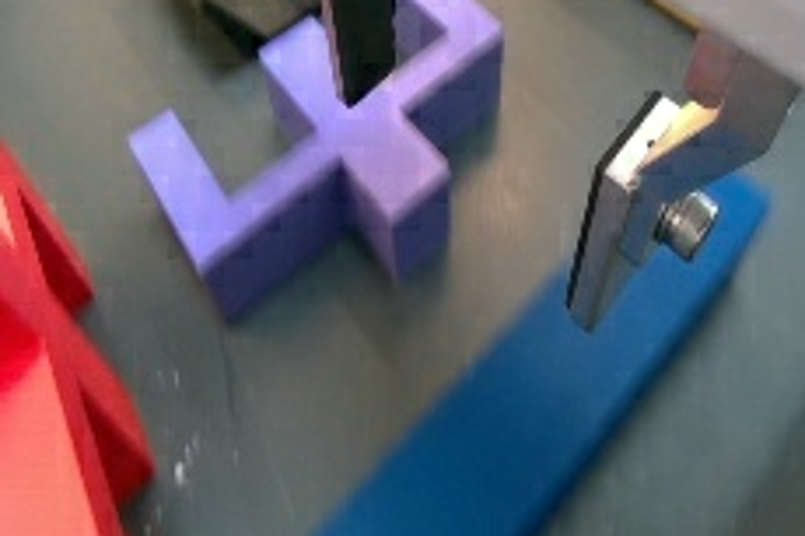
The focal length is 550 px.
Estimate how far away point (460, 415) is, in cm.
16.2
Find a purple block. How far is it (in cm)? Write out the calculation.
Position in the image: (379, 169)
Edges: (189, 255), (501, 53)
Size in pixels = √((501 - 189)² + (255 - 53)²) = 372 px
True size ≈ 15.2 cm
Distance from the camera = focal length · true size / size in pixels = 550 · 15.2 / 372 = 22.5 cm
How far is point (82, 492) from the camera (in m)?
0.125
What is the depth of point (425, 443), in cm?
15.8
